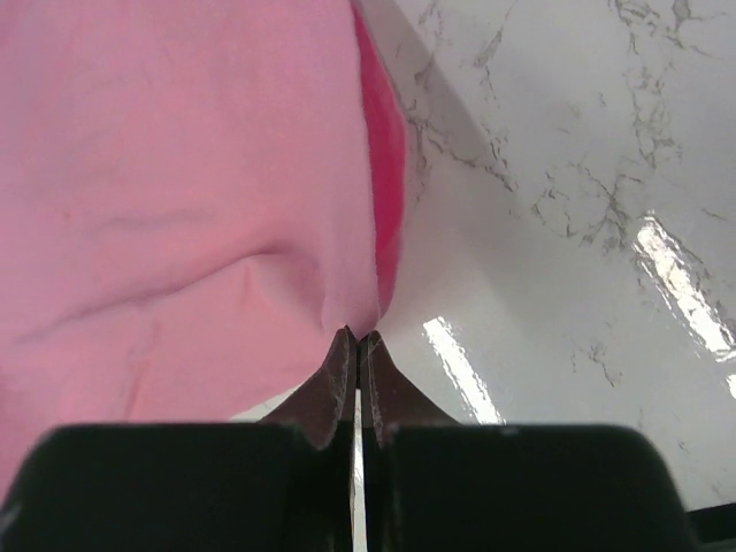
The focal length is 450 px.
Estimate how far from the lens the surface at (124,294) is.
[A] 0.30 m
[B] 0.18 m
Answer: [A] 0.30 m
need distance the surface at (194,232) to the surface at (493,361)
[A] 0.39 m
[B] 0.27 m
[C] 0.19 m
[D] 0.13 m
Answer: [C] 0.19 m
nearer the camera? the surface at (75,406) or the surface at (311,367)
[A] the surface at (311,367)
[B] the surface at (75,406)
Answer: [A] the surface at (311,367)
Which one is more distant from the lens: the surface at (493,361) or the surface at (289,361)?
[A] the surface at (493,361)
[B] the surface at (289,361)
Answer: [B] the surface at (289,361)
